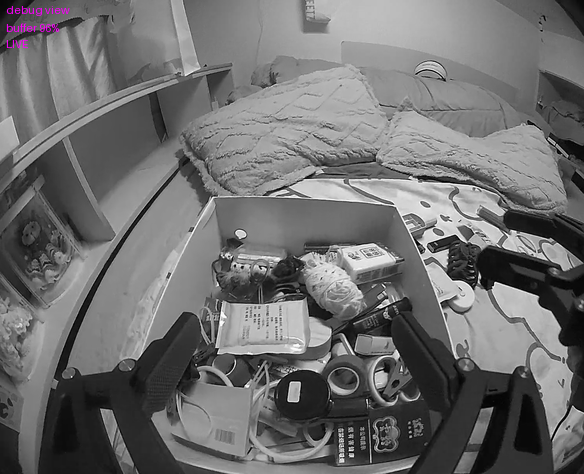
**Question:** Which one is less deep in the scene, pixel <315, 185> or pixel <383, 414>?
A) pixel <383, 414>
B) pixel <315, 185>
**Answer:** A) pixel <383, 414>

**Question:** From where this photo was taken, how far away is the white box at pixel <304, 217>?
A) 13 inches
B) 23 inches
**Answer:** A) 13 inches

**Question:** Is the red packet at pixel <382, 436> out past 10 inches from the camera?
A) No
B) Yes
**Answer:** A) No

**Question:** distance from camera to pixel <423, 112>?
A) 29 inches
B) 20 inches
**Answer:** A) 29 inches

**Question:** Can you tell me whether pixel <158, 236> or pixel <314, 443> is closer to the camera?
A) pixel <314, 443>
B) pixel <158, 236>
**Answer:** A) pixel <314, 443>

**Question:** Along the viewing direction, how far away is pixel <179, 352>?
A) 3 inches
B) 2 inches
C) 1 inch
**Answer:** A) 3 inches

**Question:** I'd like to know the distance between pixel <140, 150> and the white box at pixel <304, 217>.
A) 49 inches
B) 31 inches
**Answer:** B) 31 inches

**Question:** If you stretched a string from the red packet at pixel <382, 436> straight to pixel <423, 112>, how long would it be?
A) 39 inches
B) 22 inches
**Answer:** A) 39 inches

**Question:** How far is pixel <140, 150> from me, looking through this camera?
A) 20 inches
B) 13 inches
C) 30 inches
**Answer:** C) 30 inches

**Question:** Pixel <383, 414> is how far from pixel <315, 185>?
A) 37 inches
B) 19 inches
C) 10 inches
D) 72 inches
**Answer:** B) 19 inches

